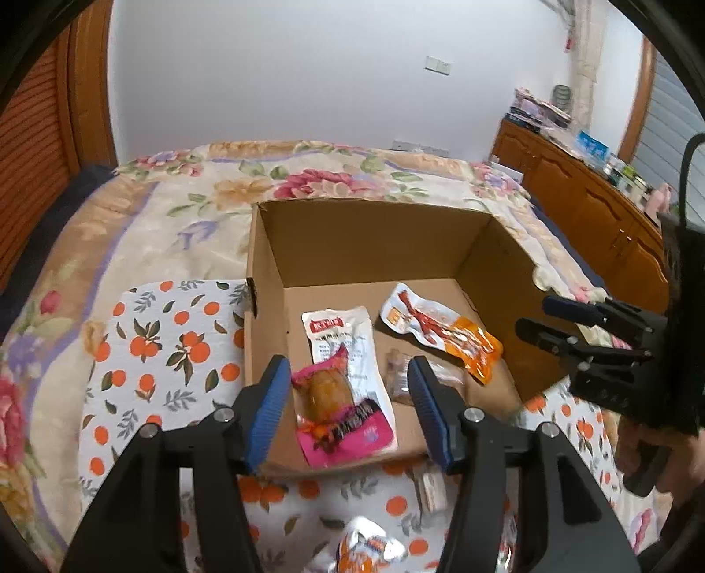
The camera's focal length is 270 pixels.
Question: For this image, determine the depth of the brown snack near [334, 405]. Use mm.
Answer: 209 millimeters

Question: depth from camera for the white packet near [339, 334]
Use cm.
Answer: 29.7 centimeters

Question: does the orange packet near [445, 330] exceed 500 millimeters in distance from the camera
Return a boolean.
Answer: False

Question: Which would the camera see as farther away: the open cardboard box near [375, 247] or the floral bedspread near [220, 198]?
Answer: The floral bedspread

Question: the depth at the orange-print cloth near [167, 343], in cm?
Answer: 25.8 centimeters

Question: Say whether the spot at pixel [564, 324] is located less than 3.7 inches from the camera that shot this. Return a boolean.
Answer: False

